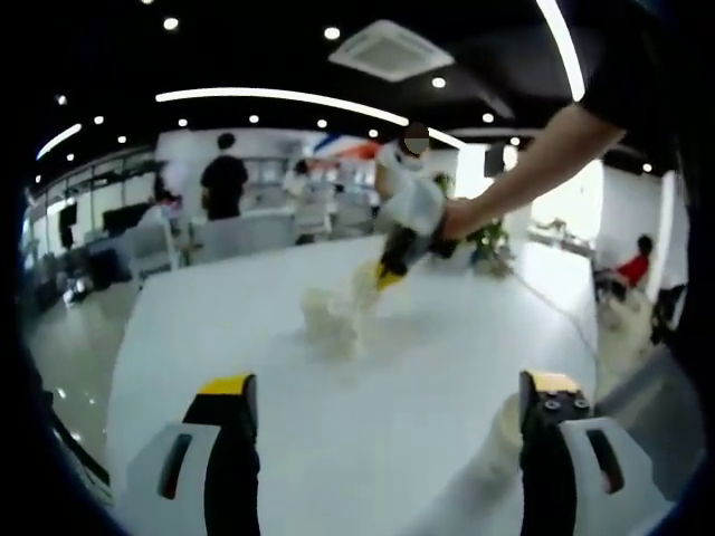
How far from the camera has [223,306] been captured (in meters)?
0.508

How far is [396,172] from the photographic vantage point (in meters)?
1.562

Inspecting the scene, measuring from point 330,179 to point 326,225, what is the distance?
2.567 metres

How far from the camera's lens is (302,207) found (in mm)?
2872

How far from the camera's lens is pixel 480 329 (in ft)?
1.603

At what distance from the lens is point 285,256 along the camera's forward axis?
0.950m

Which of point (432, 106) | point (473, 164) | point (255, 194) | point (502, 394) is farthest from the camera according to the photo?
point (473, 164)

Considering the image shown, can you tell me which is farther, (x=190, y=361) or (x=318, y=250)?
(x=318, y=250)

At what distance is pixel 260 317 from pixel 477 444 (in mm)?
486

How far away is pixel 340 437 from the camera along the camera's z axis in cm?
24.0

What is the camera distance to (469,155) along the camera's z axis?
17.292ft

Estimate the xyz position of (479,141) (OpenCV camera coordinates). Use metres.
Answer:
(2.427, -3.309, 4.882)

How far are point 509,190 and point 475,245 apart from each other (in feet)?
1.903

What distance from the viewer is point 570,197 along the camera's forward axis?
12.004 feet

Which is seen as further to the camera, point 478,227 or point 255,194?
point 255,194

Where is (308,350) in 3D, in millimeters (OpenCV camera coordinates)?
(-132, 136, 401)

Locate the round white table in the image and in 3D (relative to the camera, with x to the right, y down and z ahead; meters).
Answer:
[278, 369], at (-0.169, 0.155, 0.342)

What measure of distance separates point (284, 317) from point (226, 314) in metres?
0.156
